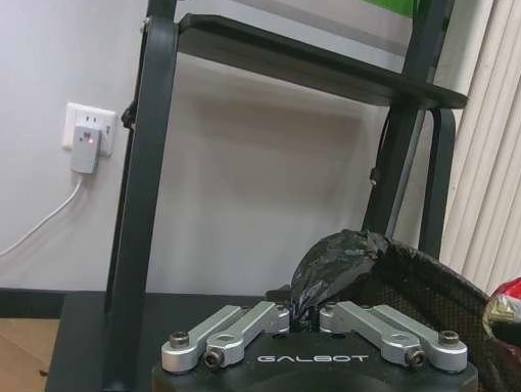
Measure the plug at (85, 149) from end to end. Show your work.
True span ≈ 8.5 cm
Edge pixels: (83, 173), (87, 127)
Span in the image = sqrt((87 - 83)^2 + (173 - 127)^2) = 46 px
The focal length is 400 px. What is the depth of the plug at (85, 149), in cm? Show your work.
Depth = focal length * true span / span in the image = 400 * 8.5 / 46 = 73.9 cm
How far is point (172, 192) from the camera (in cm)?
84.3
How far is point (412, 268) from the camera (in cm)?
29.8
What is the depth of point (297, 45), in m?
0.544
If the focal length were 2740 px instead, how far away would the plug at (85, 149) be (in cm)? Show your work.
Depth = focal length * true span / span in the image = 2740 * 8.5 / 46 = 506.3 cm
